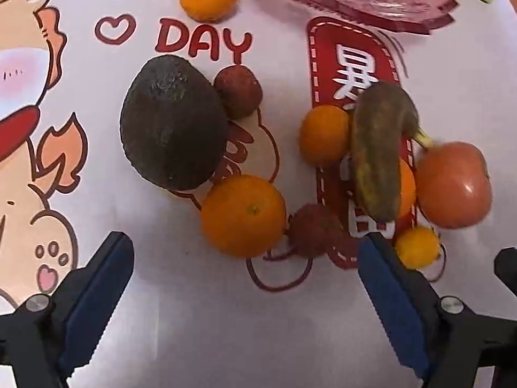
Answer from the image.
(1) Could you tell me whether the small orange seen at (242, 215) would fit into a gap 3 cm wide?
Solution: no
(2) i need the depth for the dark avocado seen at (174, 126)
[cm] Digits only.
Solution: 15.0
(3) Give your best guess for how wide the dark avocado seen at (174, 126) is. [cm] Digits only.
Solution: 5.7
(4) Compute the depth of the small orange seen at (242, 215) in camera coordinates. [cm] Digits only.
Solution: 16.2
